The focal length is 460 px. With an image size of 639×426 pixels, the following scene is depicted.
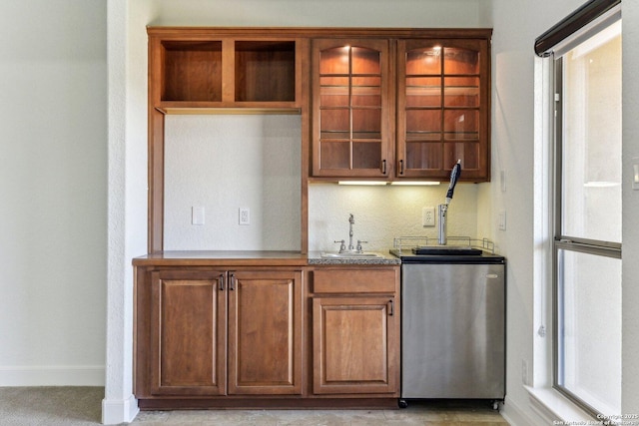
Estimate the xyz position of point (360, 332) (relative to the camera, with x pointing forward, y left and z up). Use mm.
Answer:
(2596, -236, -683)

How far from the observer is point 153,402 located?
8.70 ft

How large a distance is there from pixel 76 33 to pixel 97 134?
2.26 ft

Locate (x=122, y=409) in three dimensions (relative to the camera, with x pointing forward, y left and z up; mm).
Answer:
(2514, 1089, -1086)

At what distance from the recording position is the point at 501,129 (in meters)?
2.70

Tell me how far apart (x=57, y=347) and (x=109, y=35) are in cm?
205

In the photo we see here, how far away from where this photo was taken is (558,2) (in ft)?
6.79

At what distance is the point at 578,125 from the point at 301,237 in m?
1.73

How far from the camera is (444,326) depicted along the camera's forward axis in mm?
2596

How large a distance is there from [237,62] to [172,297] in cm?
158

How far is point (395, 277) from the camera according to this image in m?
2.61

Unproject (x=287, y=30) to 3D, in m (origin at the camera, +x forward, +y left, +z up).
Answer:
(2.84, 0.20, 1.14)

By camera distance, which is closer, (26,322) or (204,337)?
(204,337)

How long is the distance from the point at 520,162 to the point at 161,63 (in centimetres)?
224

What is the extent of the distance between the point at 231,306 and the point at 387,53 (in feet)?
5.95

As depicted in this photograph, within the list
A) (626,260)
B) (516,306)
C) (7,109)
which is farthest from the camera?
(7,109)

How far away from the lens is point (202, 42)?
2.91 metres

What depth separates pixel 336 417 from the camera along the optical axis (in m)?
2.58

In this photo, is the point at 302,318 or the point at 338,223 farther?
the point at 338,223

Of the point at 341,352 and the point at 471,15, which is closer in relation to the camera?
the point at 341,352

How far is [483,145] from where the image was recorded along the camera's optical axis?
286 centimetres

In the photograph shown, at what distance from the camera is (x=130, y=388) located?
8.46 feet

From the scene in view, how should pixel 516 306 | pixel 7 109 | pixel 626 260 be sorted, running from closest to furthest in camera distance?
pixel 626 260 → pixel 516 306 → pixel 7 109
